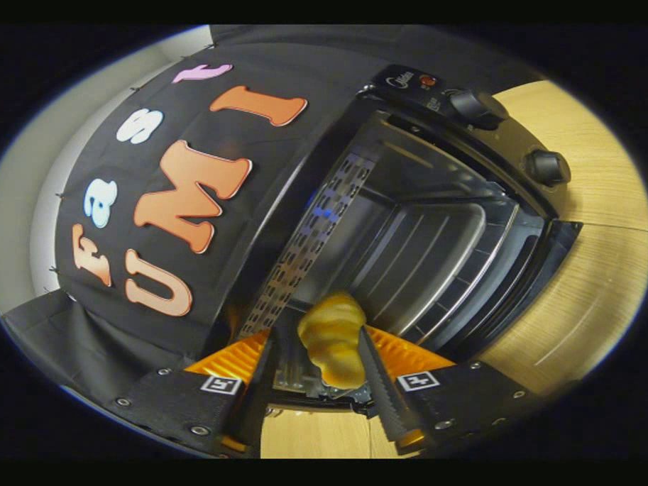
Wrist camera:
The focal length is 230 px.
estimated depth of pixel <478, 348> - 13.3 cm
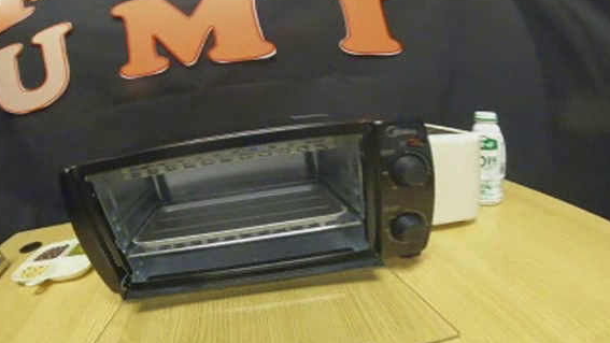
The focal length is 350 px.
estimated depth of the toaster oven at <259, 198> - 52.7 cm
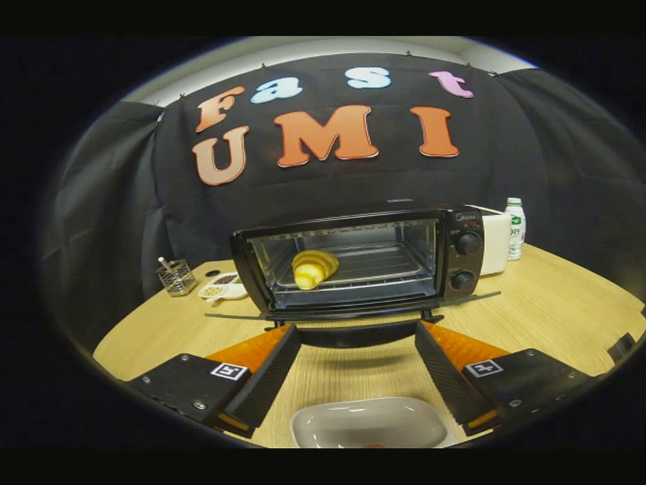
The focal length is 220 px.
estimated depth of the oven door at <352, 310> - 32.7 cm
